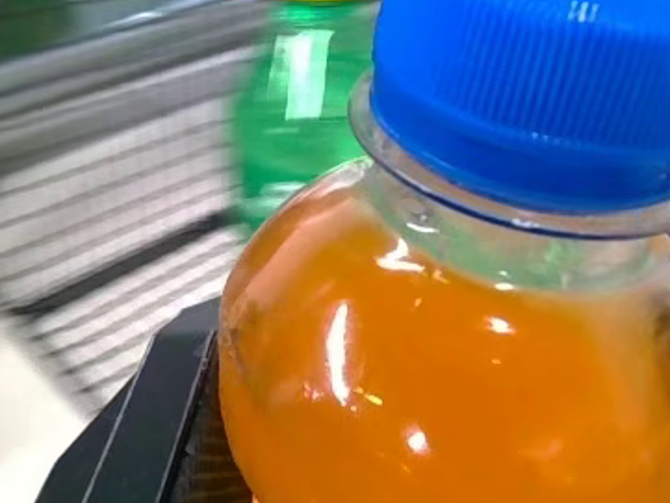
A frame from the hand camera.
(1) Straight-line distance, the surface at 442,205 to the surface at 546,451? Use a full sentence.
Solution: The surface at 442,205 and the surface at 546,451 are 2.3 cm apart.
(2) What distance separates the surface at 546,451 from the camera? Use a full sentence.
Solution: The camera sees the surface at 546,451 at a depth of 6.3 cm.
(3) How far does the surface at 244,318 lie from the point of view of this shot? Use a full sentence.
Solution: The range from the camera to the surface at 244,318 is 7.2 cm.
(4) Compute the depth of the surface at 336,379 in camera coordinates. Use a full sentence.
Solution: From the viewpoint of this photo, the surface at 336,379 is 6.5 cm away.
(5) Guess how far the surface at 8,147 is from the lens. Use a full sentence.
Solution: The surface at 8,147 is at a depth of 38.1 cm.
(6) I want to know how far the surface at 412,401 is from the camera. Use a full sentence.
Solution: In this image, the depth of the surface at 412,401 is roughly 6.4 cm.
